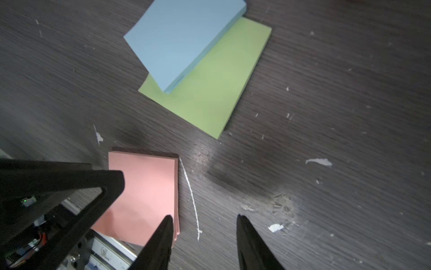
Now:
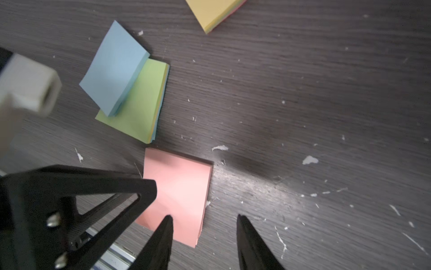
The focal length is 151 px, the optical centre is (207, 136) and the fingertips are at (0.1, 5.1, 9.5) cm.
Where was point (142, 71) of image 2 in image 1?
[226, 36]
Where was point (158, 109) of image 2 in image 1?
[241, 93]
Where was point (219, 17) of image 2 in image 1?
out of view
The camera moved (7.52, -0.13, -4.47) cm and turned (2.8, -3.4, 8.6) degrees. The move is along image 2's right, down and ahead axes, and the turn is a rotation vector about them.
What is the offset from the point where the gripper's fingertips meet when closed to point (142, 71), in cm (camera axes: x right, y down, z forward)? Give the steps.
In image 1: (226, 36)
Lens distortion: small
With the camera's turn undone = (226, 36) rotated by (-2.8, 3.4, -8.6) degrees = (220, 43)
Disparity in x = 220 - 142 = 78 px
Pixels from centre = 220 - 207 = 13 px
Depth = (focal length * move right - pixels from centre * move ahead) / disparity = (151 * 7.52 - 13 * (-4.47)) / 78 = (1135.52 - (-58.11)) / 78 = 1193.63 / 78 = 15.3 cm
Right of the camera: about -6.6 cm
Down from the camera: about -6.1 cm
From the fingertips = (right, down, depth) - fingertips = (-6.6, -6.1, 15.3) - (0.1, 5.1, 9.5) = (-6.7, -11.2, 5.8) cm
Would closing now pinch that exact spot? no
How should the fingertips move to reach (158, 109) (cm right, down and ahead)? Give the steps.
In image 1: (241, 93)
Lens distortion: small
With the camera's turn undone = (241, 93) rotated by (-2.8, 3.4, -8.6) degrees = (244, 95)
Disparity in x = 244 - 158 = 86 px
Pixels from centre = 244 - 207 = 37 px
Depth = (focal length * move right - pixels from centre * move ahead) / disparity = (151 * 7.52 - 37 * (-4.47)) / 86 = (1135.52 - (-165.39)) / 86 = 1300.91 / 86 = 15.1 cm
Right of the camera: about -4.9 cm
Down from the camera: about -2.5 cm
From the fingertips = (right, down, depth) - fingertips = (-4.9, -2.5, 15.1) - (0.1, 5.1, 9.5) = (-5.0, -7.6, 5.6) cm
Would closing now pinch that exact spot? no
